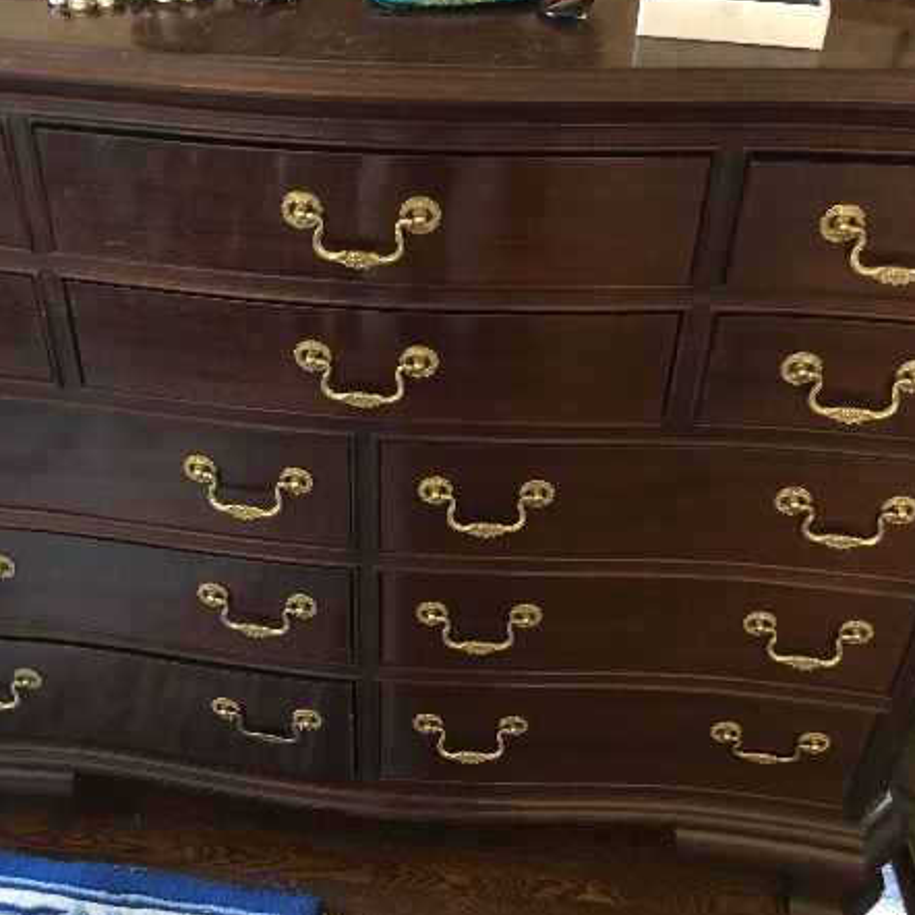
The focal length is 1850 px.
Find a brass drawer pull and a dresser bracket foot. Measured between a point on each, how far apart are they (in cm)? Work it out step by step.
Brass drawer pull: pixel (901, 274), depth ~ 125.3 cm
Dresser bracket foot: pixel (814, 862), depth ~ 162.8 cm
Offset in the image plane ~ 49.0 cm
Depth offset = 162.8 - 125.3 = 37.5 cm
Distance = sqrt(offset in the image plane**2 + depth offset**2) = sqrt(49.0**2 + 37.5**2) = 61.7 cm
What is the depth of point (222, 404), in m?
1.39
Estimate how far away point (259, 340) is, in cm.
134.4
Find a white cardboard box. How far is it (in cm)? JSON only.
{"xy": [733, 9], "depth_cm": 121.5}
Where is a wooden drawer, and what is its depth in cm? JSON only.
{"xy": [367, 210], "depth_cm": 126.6}
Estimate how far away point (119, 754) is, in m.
1.69
